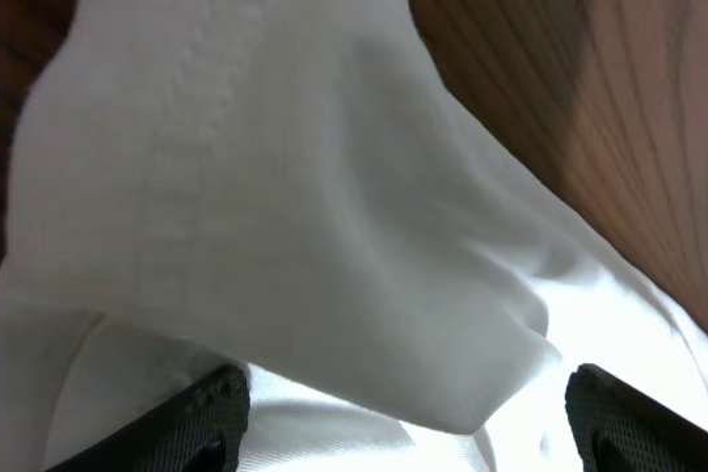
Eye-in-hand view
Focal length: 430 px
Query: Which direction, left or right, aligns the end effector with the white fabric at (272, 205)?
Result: Left.
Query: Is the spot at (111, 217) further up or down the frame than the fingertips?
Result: Up.
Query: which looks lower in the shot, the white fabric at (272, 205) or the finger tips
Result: The finger tips.
